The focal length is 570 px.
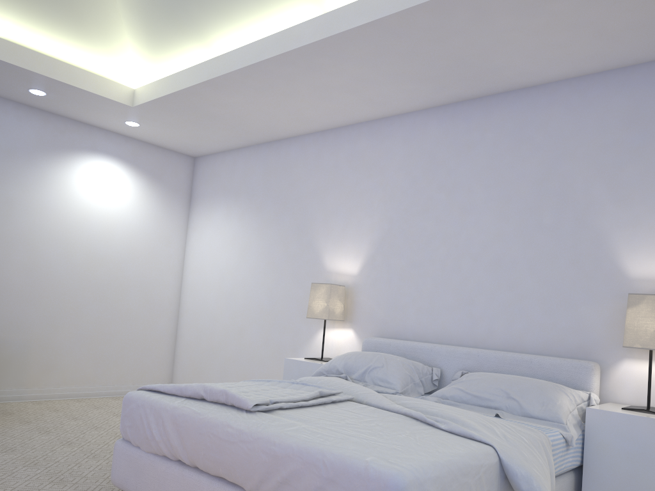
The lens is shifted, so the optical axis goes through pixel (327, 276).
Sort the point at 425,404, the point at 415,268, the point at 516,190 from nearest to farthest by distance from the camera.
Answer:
the point at 425,404
the point at 516,190
the point at 415,268

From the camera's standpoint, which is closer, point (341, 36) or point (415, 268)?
point (341, 36)

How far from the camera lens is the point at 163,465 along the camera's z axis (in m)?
2.39

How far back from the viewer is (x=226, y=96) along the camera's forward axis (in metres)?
4.22

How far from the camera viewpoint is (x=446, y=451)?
1959 mm

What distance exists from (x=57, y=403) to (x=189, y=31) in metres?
3.22

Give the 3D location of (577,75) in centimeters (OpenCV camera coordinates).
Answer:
(150, -120, 340)

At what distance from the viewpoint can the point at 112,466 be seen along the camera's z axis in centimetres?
266

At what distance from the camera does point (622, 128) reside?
321 cm

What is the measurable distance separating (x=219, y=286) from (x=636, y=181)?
3.72 metres

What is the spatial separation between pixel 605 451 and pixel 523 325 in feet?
3.08

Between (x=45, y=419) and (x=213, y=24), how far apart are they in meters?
3.09

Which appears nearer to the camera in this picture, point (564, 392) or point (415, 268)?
point (564, 392)

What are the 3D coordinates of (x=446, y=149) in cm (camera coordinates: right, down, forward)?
(84, -89, 397)

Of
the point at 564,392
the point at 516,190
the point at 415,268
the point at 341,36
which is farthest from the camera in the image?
the point at 415,268

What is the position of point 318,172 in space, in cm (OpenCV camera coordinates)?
(-7, -87, 479)

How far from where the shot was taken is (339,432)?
209 cm

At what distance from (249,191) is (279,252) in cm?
78

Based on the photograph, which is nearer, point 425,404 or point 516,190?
point 425,404

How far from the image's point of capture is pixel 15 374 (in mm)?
4770

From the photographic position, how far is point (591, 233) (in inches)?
128

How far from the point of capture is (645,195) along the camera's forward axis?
310cm

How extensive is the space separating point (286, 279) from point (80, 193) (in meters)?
2.06
